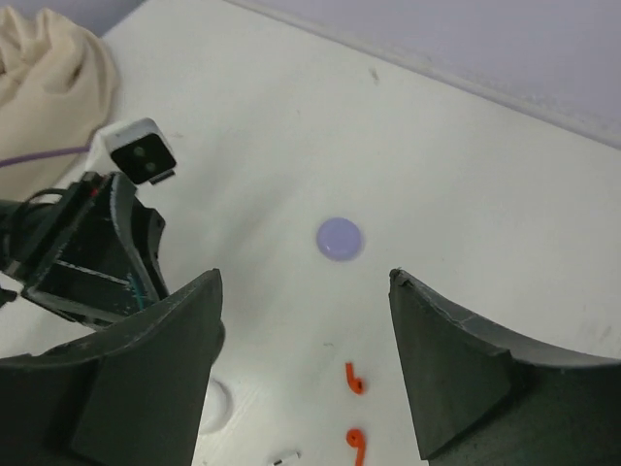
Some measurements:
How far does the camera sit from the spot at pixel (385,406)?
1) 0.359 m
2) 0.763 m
1
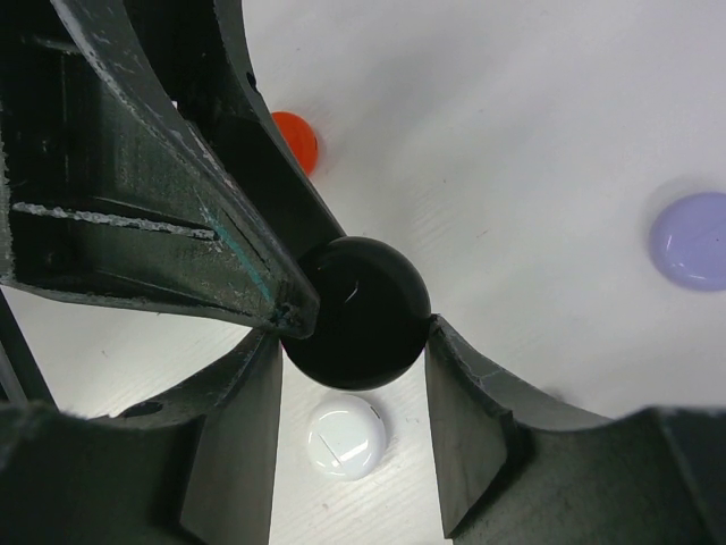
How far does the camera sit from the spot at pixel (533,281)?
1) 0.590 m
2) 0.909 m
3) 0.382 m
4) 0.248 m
4
